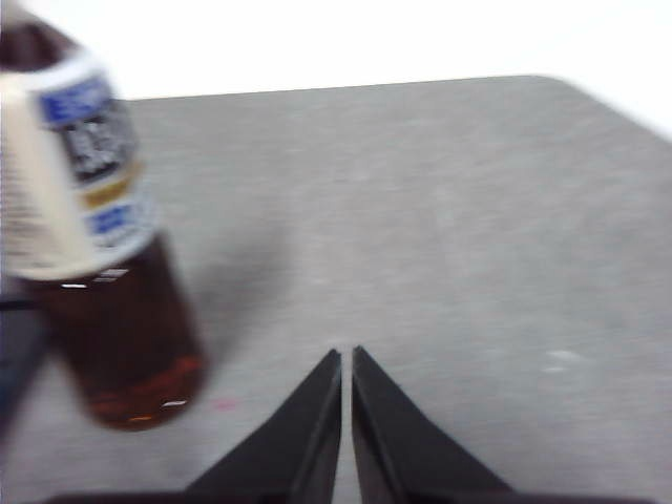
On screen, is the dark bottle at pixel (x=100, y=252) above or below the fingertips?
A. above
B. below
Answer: A
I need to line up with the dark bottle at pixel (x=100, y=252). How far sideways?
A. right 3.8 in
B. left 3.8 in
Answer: B
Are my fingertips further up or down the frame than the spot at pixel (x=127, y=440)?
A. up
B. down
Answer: A
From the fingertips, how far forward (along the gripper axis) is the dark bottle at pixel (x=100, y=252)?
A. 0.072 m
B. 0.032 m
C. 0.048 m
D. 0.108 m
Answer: A
